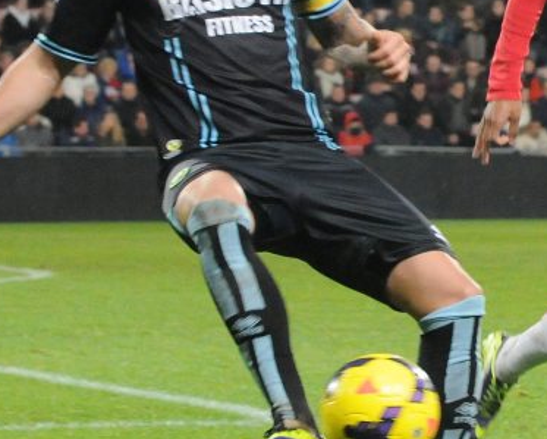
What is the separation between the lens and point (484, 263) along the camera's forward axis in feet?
53.7

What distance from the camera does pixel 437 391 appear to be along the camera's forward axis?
5461mm

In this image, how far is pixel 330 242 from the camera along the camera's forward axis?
547 cm

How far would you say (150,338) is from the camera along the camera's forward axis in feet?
36.2

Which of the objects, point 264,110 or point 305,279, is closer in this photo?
point 264,110

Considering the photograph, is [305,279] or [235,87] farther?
[305,279]

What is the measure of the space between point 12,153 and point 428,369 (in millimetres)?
16484

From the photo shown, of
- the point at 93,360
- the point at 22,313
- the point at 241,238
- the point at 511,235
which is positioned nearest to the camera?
the point at 241,238

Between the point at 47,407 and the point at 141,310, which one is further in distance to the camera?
the point at 141,310

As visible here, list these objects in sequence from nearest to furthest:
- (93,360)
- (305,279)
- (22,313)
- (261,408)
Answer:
(261,408) → (93,360) → (22,313) → (305,279)

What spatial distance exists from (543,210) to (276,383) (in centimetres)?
1771

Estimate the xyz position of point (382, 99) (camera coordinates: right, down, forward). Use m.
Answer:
(1.19, -1.33, 22.19)

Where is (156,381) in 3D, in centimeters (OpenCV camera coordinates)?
(-54, 74, 932)

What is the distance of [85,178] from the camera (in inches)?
859

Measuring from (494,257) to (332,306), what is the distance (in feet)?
14.1

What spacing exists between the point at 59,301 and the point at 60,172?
8.67 metres

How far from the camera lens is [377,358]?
537 cm

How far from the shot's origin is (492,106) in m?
7.03

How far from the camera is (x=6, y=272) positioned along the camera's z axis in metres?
15.6

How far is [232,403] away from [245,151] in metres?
3.16

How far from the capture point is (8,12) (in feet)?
72.5

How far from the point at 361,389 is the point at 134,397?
3656 mm

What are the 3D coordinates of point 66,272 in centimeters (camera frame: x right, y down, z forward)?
(-158, 40, 1557)
